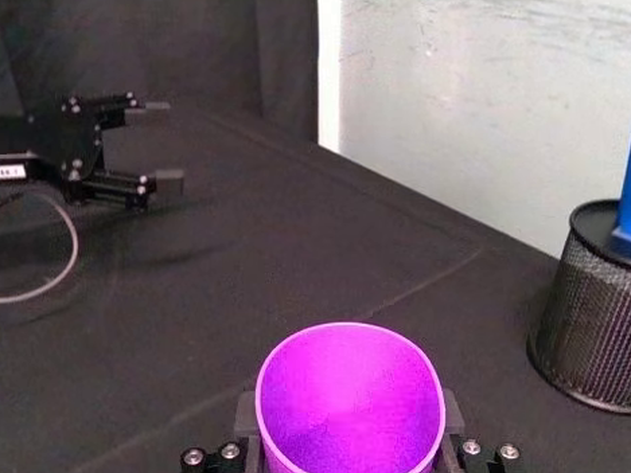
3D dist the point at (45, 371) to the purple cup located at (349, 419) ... 23.8 cm.
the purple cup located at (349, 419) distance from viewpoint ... 17.5 cm.
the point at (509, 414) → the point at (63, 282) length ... 33.3 cm.
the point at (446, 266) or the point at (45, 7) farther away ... The point at (45, 7).
